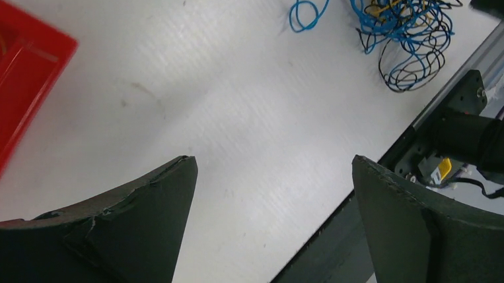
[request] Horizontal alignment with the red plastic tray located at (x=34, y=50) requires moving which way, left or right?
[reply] left
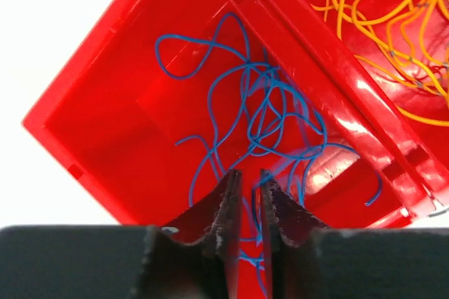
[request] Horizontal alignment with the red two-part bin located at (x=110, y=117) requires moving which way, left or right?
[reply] left
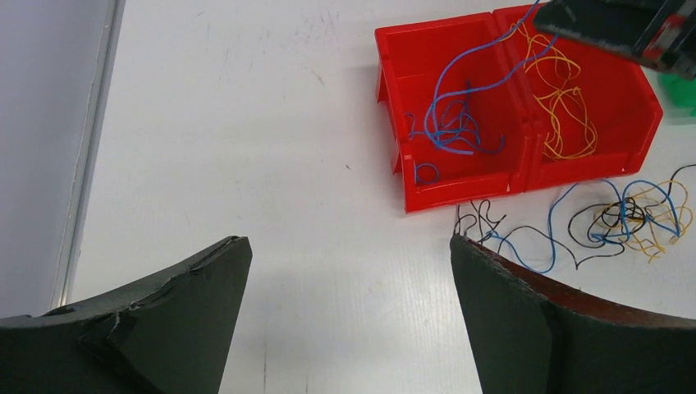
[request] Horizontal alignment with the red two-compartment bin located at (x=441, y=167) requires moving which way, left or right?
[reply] right
